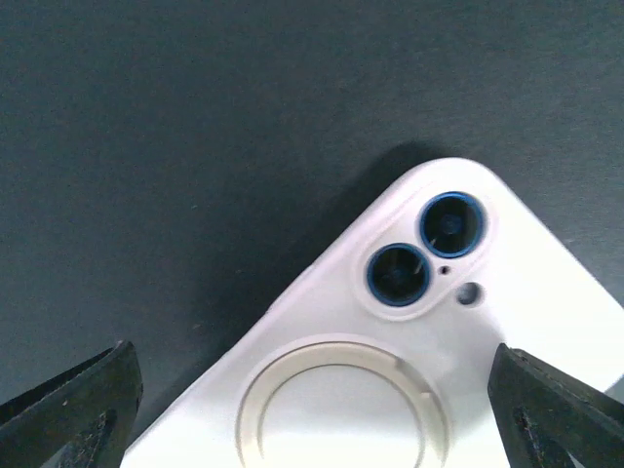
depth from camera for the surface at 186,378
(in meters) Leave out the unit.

0.116

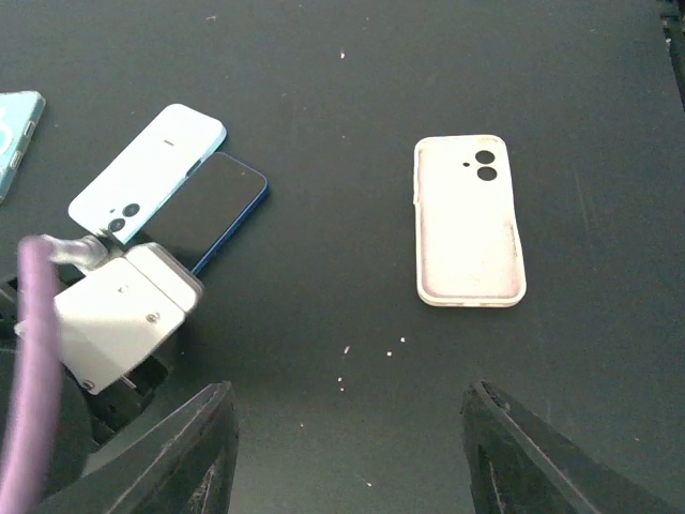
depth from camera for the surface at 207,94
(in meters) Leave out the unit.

0.432

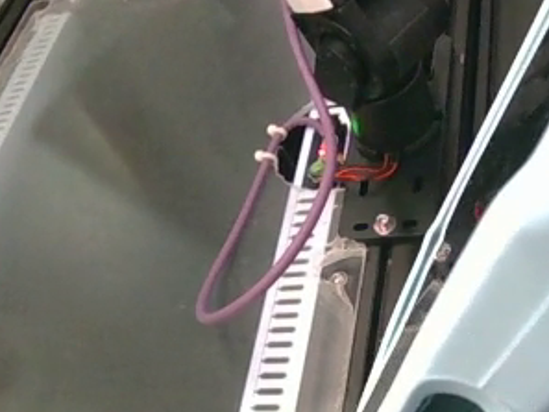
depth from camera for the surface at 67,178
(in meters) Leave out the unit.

0.693

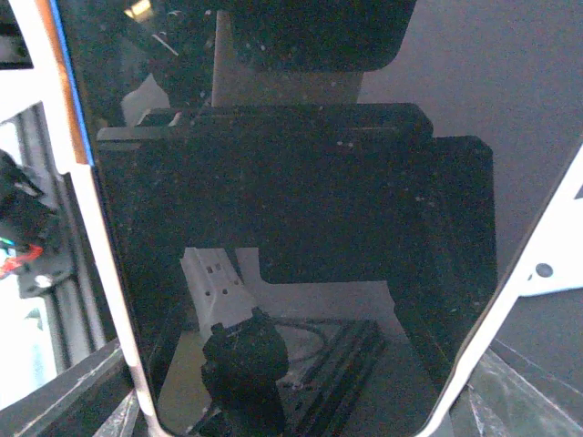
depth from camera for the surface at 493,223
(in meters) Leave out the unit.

0.065

